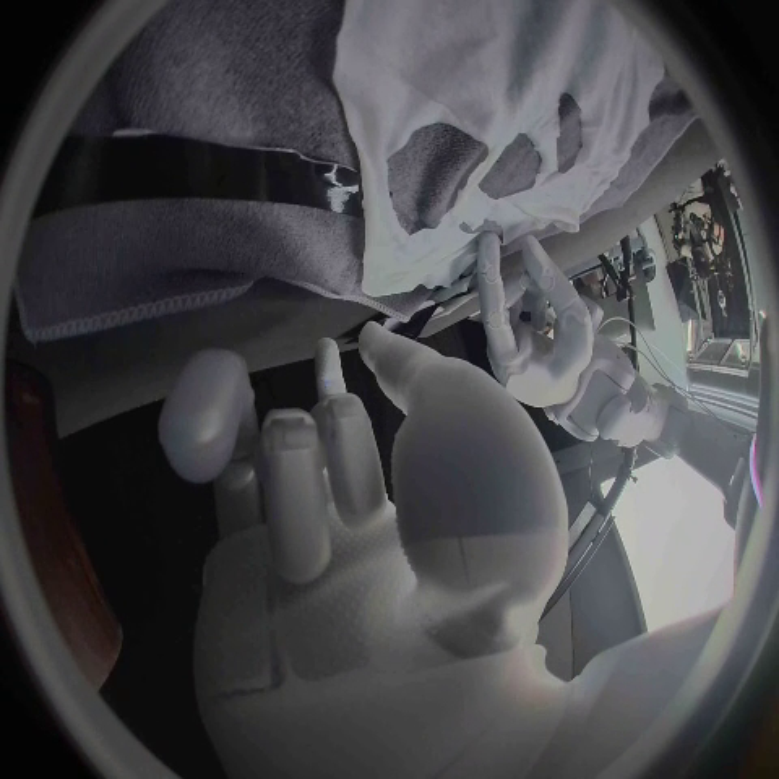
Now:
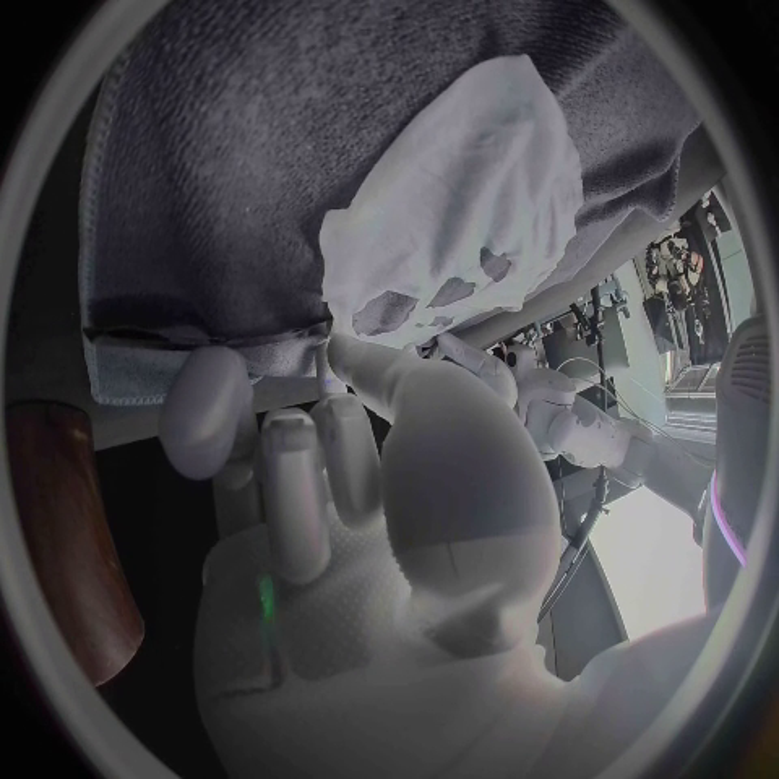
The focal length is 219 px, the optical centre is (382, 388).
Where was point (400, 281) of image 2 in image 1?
[465, 92]
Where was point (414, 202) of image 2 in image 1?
out of view
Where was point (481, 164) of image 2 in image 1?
out of view
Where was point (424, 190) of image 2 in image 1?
out of view
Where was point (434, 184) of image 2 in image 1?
out of view
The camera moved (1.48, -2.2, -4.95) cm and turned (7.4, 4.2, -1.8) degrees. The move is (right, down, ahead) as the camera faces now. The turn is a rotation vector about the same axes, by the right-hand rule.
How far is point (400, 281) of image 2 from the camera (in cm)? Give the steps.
Match in image 1: (465, 92)
Lens distortion: too large to triangulate
Depth ≈ 10.0 cm
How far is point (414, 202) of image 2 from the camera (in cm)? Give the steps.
Match in image 1: out of view, so can't triangulate
Depth ≈ 5.9 cm
